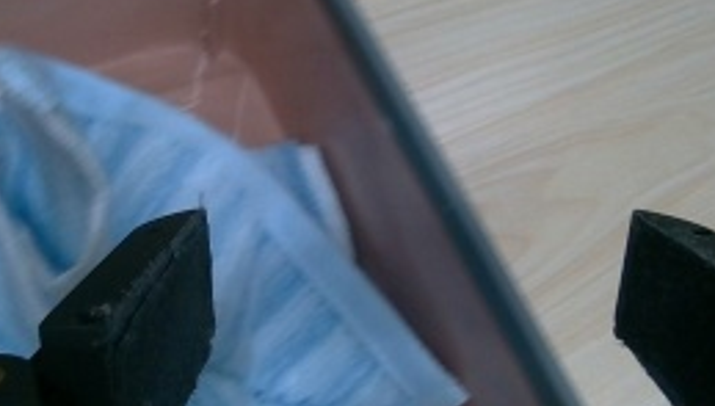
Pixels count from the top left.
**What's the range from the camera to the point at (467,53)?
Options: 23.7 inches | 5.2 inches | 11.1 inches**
11.1 inches

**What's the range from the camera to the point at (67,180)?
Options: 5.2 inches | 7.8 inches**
7.8 inches

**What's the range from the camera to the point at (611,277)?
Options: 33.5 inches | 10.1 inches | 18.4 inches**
10.1 inches

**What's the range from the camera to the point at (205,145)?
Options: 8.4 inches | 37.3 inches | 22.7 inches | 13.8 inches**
8.4 inches

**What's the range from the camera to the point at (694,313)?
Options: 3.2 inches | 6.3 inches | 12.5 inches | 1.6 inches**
3.2 inches

